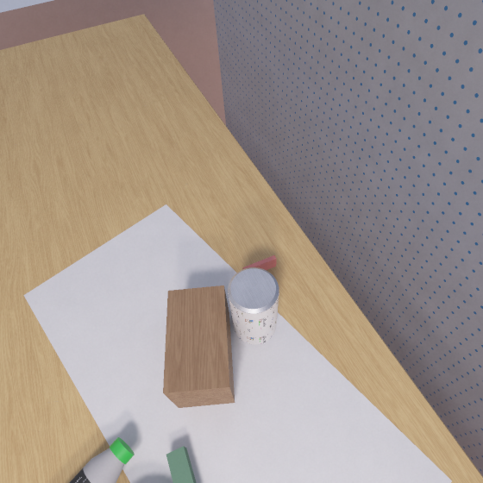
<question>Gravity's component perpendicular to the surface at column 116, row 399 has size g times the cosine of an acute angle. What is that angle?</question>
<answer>0 deg</answer>
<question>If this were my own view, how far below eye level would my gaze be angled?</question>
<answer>55 deg</answer>
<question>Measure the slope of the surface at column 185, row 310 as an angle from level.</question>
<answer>0 deg</answer>
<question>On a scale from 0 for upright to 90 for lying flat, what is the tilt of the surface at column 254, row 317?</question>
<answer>0 deg</answer>
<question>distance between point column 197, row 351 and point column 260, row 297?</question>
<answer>102 millimeters</answer>
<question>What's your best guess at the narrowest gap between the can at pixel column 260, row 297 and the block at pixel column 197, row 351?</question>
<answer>6 millimeters</answer>
